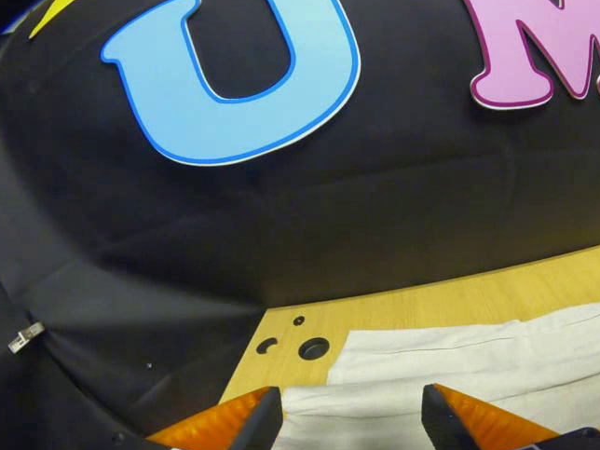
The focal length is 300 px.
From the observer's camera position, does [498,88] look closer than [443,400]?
No

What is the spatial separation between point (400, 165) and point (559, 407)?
0.379 m

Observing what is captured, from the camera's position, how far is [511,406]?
0.671 feet

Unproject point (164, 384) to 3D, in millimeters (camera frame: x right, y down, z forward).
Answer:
(-330, 391, 540)

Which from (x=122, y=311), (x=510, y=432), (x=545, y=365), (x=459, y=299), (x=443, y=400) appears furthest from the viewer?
(x=122, y=311)

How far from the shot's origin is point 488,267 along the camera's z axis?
427 mm

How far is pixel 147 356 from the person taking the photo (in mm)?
536

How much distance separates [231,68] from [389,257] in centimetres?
37.7

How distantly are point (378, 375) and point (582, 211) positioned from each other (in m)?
0.427

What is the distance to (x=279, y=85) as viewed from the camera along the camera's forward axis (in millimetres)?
295

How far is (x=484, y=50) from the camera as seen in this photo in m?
0.229

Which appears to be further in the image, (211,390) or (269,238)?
(211,390)

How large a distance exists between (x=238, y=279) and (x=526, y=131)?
1.699ft

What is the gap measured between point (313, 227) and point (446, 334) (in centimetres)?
26.2

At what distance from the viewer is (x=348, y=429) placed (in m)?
0.269

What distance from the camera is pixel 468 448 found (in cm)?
6.3

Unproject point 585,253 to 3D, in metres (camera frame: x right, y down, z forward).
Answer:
(0.529, 0.044, 0.366)

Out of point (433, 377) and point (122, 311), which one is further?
point (122, 311)

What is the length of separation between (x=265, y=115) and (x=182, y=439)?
1.068 feet

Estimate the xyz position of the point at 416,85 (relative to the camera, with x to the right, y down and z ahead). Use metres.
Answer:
(0.118, -0.178, 0.276)

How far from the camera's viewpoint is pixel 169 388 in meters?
0.540

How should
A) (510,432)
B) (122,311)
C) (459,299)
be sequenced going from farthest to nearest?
(122,311) > (459,299) > (510,432)

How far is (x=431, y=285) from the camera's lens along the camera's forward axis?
48.5cm
